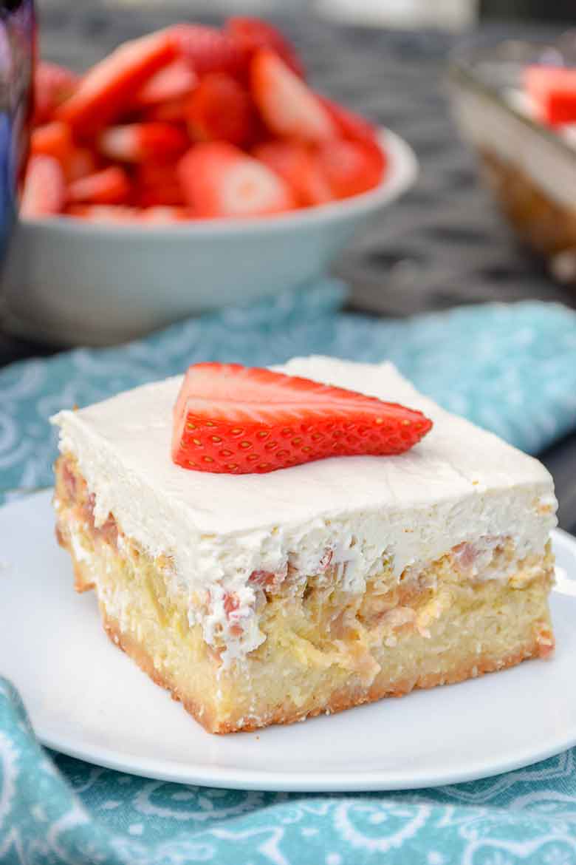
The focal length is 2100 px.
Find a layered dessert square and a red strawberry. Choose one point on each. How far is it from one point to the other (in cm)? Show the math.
Layered dessert square: pixel (306, 558), depth ≈ 32.3 cm
Red strawberry: pixel (280, 421), depth ≈ 33.0 cm
Gap across the image ≈ 2.1 cm
Depth gap = 33.0 − 32.3 = 0.7 cm
Total distance = √(gap across the image² + depth gap²) = √(2.1² + 0.7²) = 2.2 cm
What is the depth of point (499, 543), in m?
0.343
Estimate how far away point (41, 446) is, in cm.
41.8
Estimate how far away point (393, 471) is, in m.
0.337
